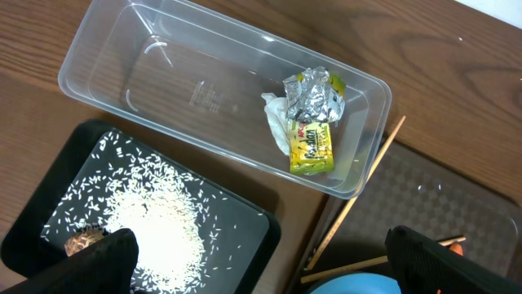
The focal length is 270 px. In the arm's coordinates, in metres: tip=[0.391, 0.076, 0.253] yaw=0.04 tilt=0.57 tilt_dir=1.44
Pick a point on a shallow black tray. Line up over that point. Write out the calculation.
Shallow black tray: pixel (29, 254)
Spot straight below the gripper: (240, 194)
Error right in the picture ≈ -0.249 m
Error up in the picture ≈ -0.073 m
Picture right, in the arm's axes = (cos(yaw), sin(yaw)) = (cos(0.04), sin(0.04)) = (0.999, 0.040)
Picture up, in the arm's axes = (-sin(yaw), cos(yaw)) = (-0.040, 0.999)
Move = error right × picture right + error up × picture up = -0.249 × (0.999, 0.040) + (-0.073) × (-0.040, 0.999) = (-0.246, -0.083) m
New position = tip + move = (0.391, 0.076) + (-0.246, -0.083) = (0.145, -0.007) m
Length of the move = √((-0.246)² + (-0.083)²) = 0.260 m
Lined up before moving (within 0.02 m)? 0.260 ≥ 0.02, so no
